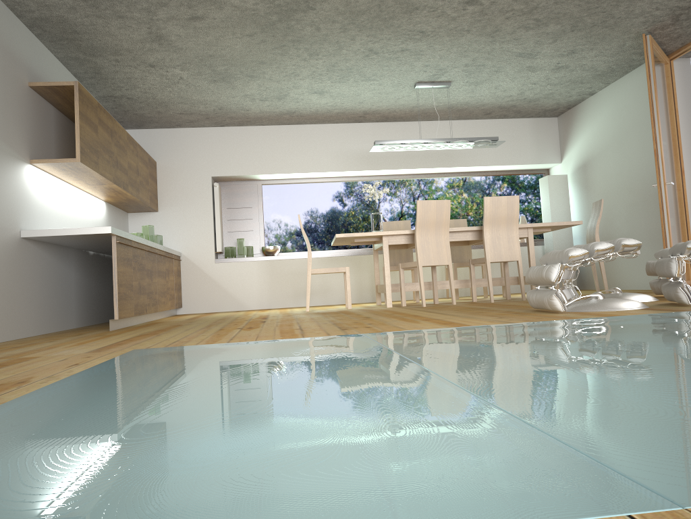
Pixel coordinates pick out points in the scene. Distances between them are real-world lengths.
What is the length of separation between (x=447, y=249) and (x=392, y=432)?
4952 millimetres

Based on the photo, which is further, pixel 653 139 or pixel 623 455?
pixel 653 139

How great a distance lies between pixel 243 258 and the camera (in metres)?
7.88

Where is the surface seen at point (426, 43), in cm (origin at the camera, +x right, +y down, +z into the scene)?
(76, -185, 559)

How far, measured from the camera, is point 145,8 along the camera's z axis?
15.0ft

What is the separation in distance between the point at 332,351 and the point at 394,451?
4.57 ft

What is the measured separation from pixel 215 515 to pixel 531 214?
8675 mm

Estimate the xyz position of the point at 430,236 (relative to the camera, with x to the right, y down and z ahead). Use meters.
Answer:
(0.83, -0.05, 5.81)

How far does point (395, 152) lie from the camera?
8217 mm

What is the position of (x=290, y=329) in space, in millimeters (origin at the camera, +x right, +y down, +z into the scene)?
(-335, 535, 3647)

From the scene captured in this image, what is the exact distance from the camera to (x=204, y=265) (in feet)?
25.6

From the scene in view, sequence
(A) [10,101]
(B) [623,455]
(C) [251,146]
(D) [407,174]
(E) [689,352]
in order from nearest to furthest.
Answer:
(B) [623,455] < (E) [689,352] < (A) [10,101] < (C) [251,146] < (D) [407,174]

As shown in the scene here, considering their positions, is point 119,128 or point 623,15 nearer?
point 623,15

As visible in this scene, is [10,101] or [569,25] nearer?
[10,101]

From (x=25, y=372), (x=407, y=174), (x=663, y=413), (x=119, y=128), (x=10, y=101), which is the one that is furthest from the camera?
(x=407, y=174)

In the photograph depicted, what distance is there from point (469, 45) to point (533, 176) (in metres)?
3.66

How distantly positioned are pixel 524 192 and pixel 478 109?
1.63 metres

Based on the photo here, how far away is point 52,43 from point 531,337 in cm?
473

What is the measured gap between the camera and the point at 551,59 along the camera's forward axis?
20.4 feet

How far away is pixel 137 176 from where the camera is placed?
6748mm

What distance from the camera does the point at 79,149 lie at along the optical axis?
4.76 m

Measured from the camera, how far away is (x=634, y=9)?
513 centimetres

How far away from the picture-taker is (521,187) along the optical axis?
8831 mm
